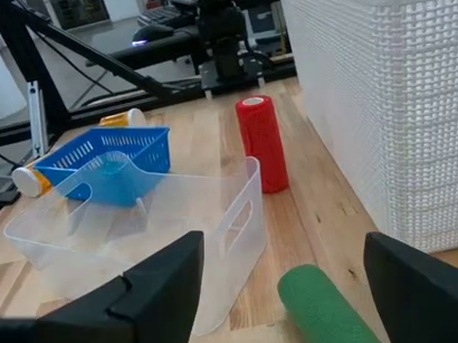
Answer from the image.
- TCP approach distance the green cylinder at (x=334, y=321): 8.0cm
- the green cylinder at (x=334, y=321) horizontal offset from tool tip: 4.0cm to the right
- the green cylinder at (x=334, y=321) up/down from approach axis (gripper frame): 9.9cm down
- camera depth of the red cylinder at (x=261, y=143): 36.9cm
